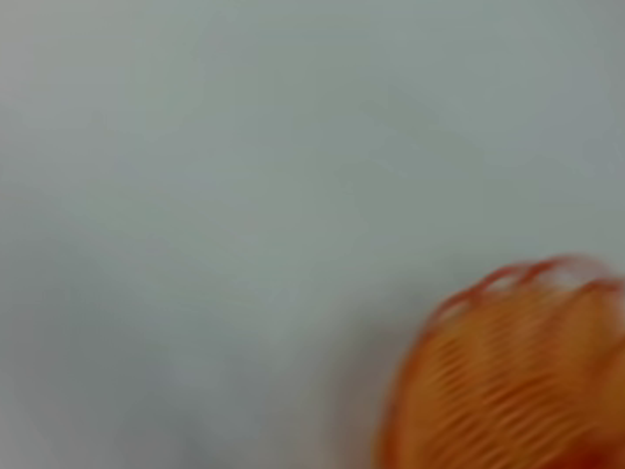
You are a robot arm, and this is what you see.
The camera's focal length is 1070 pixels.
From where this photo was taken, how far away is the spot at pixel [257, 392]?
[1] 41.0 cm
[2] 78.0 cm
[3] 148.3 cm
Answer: [1]
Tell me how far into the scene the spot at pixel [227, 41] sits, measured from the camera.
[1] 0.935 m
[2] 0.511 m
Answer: [2]
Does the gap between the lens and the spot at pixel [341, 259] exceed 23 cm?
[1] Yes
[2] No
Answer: [1]
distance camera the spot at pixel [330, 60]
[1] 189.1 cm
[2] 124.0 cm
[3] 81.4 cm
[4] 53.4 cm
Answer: [4]
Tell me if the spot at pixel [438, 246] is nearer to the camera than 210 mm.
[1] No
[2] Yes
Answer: [1]
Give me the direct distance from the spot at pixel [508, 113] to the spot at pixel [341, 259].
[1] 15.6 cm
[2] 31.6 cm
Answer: [1]
